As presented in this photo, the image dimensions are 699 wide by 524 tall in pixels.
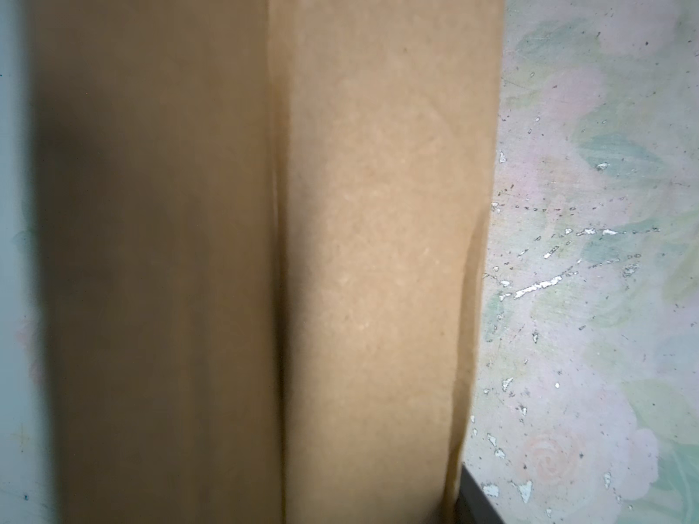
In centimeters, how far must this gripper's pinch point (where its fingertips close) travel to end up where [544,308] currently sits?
17.5

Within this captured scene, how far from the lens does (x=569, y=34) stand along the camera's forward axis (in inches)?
7.85

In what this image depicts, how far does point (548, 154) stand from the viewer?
0.657 ft

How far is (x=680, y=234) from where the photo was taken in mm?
182

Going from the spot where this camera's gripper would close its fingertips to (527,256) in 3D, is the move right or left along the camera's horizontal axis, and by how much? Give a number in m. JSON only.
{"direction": "right", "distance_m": 0.122}

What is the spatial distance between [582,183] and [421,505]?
0.723 ft

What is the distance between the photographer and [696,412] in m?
0.176

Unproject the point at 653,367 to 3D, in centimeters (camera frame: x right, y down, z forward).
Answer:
(20.6, 6.6, 18.3)

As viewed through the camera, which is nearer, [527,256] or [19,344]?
[527,256]

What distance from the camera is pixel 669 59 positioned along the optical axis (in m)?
0.186

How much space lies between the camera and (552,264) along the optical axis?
0.650 ft

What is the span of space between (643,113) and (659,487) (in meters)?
0.236

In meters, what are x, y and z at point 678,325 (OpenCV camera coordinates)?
(0.218, 0.039, 0.180)

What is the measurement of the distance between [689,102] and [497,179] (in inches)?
4.69

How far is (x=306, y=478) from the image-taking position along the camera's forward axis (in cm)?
7.6

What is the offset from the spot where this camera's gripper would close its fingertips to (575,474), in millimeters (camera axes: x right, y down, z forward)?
(159, 84, 102)

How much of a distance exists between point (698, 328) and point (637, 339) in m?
0.036

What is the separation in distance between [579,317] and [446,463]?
0.195m

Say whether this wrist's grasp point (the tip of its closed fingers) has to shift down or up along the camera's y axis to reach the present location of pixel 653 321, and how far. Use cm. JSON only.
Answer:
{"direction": "up", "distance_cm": 2.1}

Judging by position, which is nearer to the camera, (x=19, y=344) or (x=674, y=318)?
(x=674, y=318)

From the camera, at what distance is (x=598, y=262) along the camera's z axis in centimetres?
19.2

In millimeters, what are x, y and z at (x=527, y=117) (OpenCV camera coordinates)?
(123, -92, 204)

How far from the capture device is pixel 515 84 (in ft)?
0.675

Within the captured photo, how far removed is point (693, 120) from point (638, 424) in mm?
188
